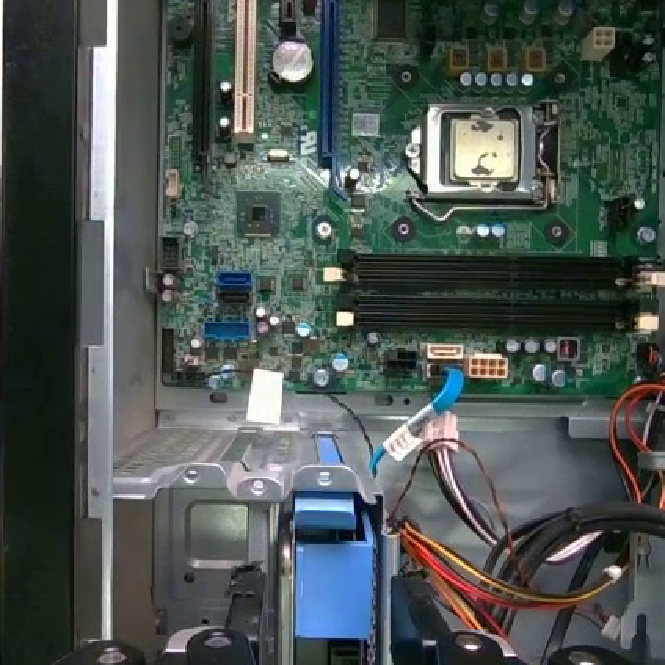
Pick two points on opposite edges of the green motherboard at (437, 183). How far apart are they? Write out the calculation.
True size ≈ 24.4 cm
Edges: (165, 179), (657, 187)
Apparent size = √((657 - 165)² + (187 - 179)²) = 492 px
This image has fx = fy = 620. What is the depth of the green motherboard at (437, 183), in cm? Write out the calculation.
Depth = focal length × true size / apparent size = 620 × 24.4 / 492 = 30.7 cm
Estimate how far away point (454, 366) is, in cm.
30.2
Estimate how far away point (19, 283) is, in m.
0.154
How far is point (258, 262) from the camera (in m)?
0.309
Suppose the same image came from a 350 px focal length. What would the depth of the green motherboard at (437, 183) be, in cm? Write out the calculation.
Depth = focal length × true size / apparent size = 350 × 24.4 / 492 = 17.4 cm
